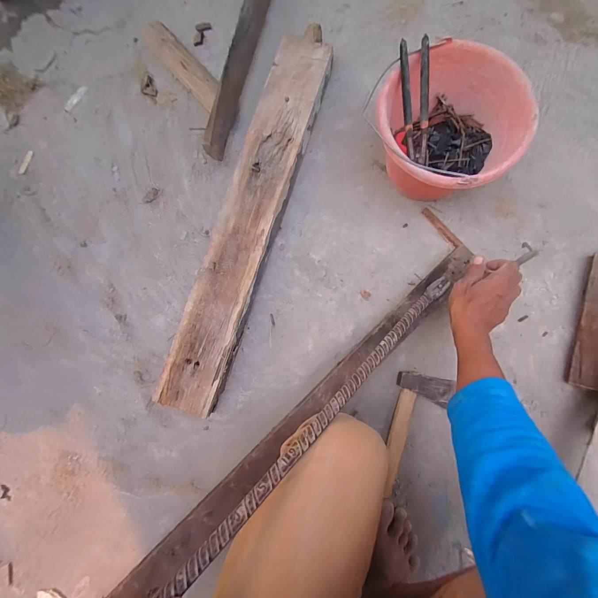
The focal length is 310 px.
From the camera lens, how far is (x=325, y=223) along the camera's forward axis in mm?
651

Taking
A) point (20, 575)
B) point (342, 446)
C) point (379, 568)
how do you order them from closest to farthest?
point (342, 446) < point (379, 568) < point (20, 575)

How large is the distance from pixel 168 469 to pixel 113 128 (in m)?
0.747

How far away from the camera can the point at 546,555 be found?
22.7 cm

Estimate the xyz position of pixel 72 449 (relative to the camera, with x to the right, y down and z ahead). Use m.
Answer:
(-0.449, 0.298, 0.610)

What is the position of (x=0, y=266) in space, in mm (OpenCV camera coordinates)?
(-632, -69, 652)

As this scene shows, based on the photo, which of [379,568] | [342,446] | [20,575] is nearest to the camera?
[342,446]

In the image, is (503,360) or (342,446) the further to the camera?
(503,360)

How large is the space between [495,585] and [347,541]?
15.4 centimetres

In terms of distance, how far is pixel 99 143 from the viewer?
27.34 inches

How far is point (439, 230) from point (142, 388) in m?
0.679

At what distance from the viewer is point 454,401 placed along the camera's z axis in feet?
1.289

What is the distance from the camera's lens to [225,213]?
604 millimetres

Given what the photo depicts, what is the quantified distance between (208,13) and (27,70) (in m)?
0.449

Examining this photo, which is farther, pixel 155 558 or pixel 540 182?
pixel 540 182

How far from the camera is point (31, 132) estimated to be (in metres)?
0.706

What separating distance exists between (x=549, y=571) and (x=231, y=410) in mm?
494

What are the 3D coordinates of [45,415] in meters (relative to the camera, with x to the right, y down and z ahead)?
(-0.502, 0.230, 0.611)

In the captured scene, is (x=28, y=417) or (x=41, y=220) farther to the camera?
(x=41, y=220)

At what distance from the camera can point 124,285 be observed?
0.652m

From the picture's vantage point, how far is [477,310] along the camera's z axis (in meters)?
0.453

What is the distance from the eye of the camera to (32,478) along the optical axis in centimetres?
60.5

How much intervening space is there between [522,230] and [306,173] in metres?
0.446
